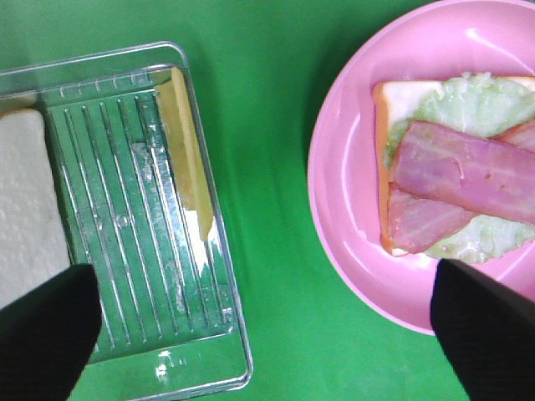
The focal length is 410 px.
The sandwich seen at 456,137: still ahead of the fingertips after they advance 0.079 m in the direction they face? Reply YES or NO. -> YES
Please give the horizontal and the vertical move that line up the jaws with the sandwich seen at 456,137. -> Jog 0.116 m right and 0.009 m up.
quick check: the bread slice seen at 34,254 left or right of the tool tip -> I'm going with left.
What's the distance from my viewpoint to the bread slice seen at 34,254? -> Depth: 0.231 m.
